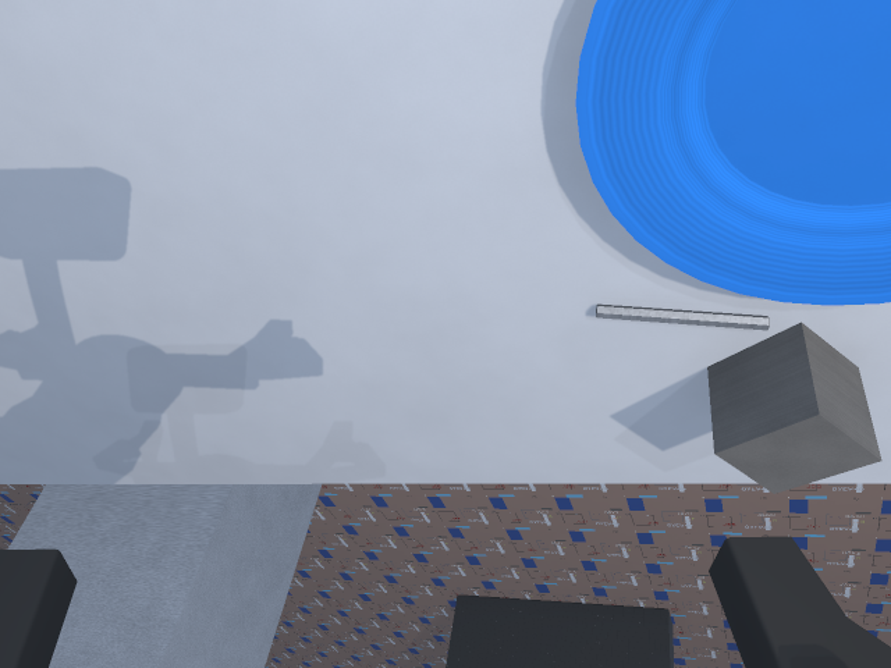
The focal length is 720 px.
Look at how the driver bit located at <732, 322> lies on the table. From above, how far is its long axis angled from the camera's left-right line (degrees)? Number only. 4
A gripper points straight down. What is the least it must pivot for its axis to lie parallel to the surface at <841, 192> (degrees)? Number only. 90
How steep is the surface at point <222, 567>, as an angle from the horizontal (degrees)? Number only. 90
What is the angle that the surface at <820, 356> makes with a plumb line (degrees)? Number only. 0
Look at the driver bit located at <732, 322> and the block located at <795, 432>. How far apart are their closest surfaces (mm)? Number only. 9
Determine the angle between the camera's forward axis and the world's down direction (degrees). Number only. 50
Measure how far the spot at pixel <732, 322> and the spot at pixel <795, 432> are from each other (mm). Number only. 52
